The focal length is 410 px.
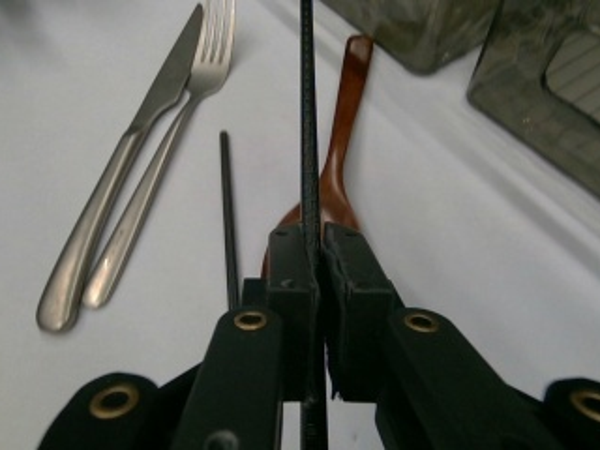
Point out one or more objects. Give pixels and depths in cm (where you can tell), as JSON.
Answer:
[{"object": "thin black chopstick", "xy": [306, 113]}, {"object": "wooden spoon", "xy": [342, 152], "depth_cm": 19.8}]

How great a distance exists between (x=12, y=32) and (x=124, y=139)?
16.5cm

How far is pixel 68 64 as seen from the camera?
0.260m

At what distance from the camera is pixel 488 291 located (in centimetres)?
16.9

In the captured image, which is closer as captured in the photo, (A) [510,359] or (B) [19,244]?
(A) [510,359]

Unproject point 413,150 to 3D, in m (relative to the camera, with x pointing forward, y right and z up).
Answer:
(0.206, 0.056, 0.037)

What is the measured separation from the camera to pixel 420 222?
0.611 ft

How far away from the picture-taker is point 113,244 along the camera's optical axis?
186mm

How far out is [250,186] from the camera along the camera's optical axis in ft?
0.660

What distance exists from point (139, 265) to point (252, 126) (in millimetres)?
95

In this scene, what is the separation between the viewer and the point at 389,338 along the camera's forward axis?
2.63 inches

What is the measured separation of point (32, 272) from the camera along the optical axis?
0.183 meters

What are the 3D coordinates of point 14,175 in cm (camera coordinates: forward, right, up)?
(21.4, -15.9, 2.8)

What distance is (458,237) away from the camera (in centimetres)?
18.2

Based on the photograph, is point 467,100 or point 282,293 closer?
point 282,293

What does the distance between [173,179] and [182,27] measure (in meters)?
0.129

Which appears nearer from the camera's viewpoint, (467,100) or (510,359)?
(510,359)

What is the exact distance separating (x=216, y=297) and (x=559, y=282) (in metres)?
0.140
